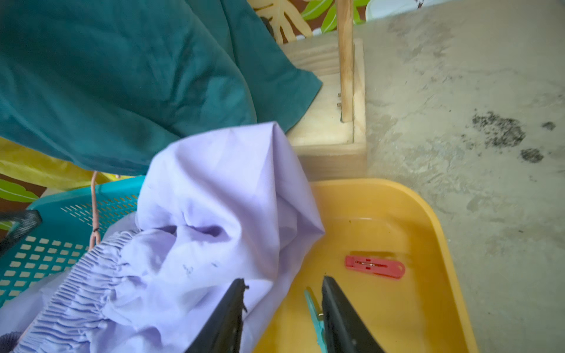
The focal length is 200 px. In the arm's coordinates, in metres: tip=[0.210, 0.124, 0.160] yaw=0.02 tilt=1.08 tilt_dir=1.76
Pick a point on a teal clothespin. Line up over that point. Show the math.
Teal clothespin: pixel (313, 312)
Going straight down, the gripper lands at: (323, 306)
Error right in the image ≈ -0.010 m
Error up in the image ≈ -0.005 m
Image right, in the arm's axes = (cos(yaw), sin(yaw)) = (cos(0.02), sin(0.02)) = (1.000, 0.020)
Image up, in the arm's axes = (-sin(yaw), cos(yaw)) = (-0.020, 1.000)
Move = error right × image right + error up × image up = -0.010 × (1.000, 0.020) + (-0.005) × (-0.020, 1.000) = (-0.010, -0.005) m
New position = tip + move = (0.210, 0.124) + (-0.010, -0.005) = (0.200, 0.119) m
Length of the move = √((-0.010)² + (-0.005)²) = 0.011 m
Lined up to begin with (within 0.02 m)? 0.011 < 0.02, so yes
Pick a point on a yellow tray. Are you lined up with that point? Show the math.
Yellow tray: pixel (427, 214)
Going straight down, the gripper lands at: (323, 306)
Error right in the image ≈ 0.104 m
Error up in the image ≈ 0.059 m
Image right, in the arm's axes = (cos(yaw), sin(yaw)) = (cos(0.02), sin(0.02)) = (1.000, 0.020)
Image up, in the arm's axes = (-sin(yaw), cos(yaw)) = (-0.020, 1.000)
Move = error right × image right + error up × image up = 0.104 × (1.000, 0.020) + 0.059 × (-0.020, 1.000) = (0.103, 0.061) m
New position = tip + move = (0.210, 0.124) + (0.103, 0.061) = (0.313, 0.185) m
Length of the move = √(0.103² + 0.061²) = 0.120 m
Lined up (within 0.02 m)? 0.120 ≥ 0.02, so no
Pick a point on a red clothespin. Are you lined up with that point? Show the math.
Red clothespin: pixel (375, 267)
Going straight down, the gripper lands at: (323, 306)
Error right in the image ≈ 0.059 m
Error up in the image ≈ 0.032 m
Image right, in the arm's axes = (cos(yaw), sin(yaw)) = (cos(0.02), sin(0.02)) = (1.000, 0.020)
Image up, in the arm's axes = (-sin(yaw), cos(yaw)) = (-0.020, 1.000)
Move = error right × image right + error up × image up = 0.059 × (1.000, 0.020) + 0.032 × (-0.020, 1.000) = (0.058, 0.033) m
New position = tip + move = (0.210, 0.124) + (0.058, 0.033) = (0.268, 0.157) m
Length of the move = √(0.058² + 0.033²) = 0.067 m
Lined up (within 0.02 m)? 0.067 ≥ 0.02, so no
